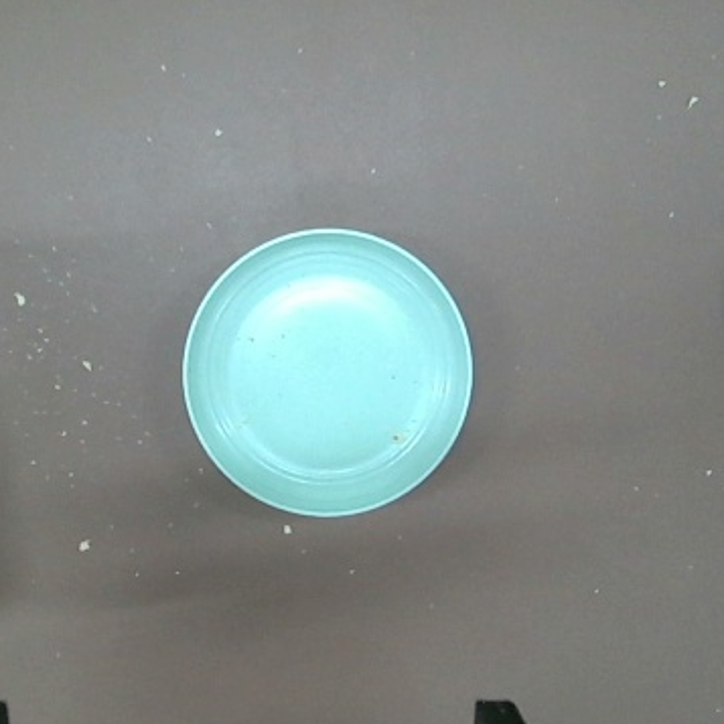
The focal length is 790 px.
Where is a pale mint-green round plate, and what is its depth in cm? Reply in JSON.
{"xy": [325, 351], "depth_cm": 55.6}
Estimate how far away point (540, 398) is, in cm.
56.6
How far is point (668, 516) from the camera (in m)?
0.58
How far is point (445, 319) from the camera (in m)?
0.54
